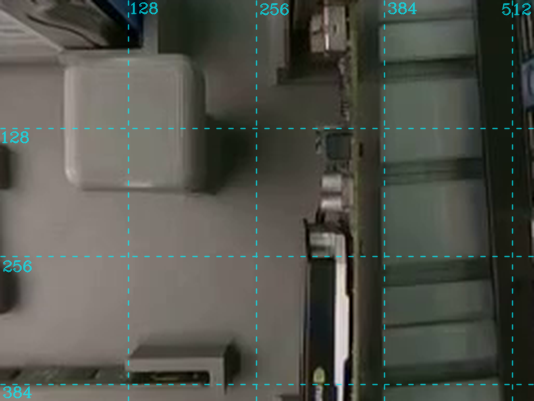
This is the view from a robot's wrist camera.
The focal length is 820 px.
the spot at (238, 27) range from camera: 31.5 cm
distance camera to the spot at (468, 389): 31.9 cm
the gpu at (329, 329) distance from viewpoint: 24.0 cm
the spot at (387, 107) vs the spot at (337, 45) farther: the spot at (387, 107)
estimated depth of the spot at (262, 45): 31.4 cm
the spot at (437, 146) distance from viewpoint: 31.8 cm
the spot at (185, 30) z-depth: 31.6 cm
